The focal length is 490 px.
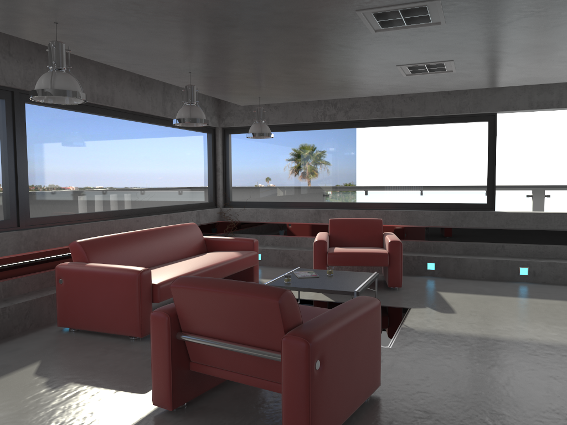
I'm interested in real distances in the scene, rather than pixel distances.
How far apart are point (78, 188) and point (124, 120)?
51.0 inches

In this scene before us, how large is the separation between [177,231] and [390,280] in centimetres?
289

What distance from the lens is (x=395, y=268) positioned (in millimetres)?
6482

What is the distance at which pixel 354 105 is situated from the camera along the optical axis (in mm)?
8094

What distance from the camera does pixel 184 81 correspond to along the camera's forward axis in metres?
5.74

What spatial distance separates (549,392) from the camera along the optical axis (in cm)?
338

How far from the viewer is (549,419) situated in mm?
2997

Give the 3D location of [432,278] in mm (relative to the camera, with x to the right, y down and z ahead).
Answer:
(2197, 978, 7257)

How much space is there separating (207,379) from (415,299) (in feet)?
11.2

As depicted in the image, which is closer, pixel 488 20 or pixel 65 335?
pixel 488 20

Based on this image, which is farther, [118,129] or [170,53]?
[118,129]

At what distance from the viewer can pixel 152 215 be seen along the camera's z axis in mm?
7330

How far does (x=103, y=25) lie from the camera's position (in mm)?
3679

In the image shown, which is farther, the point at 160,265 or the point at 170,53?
the point at 160,265

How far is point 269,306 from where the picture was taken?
2.63 m

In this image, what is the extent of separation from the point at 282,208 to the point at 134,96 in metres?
3.20

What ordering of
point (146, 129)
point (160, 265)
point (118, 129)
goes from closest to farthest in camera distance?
point (160, 265), point (118, 129), point (146, 129)

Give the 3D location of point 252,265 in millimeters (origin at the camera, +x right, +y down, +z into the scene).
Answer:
(-407, 708, 6508)

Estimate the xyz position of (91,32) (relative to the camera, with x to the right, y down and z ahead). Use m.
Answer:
(-1.51, -1.41, 3.85)

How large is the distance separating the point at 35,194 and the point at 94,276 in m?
1.55

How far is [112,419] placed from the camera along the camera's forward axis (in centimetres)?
304

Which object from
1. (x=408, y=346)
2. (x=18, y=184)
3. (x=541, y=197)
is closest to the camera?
(x=408, y=346)

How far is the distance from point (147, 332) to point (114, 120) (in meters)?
3.33
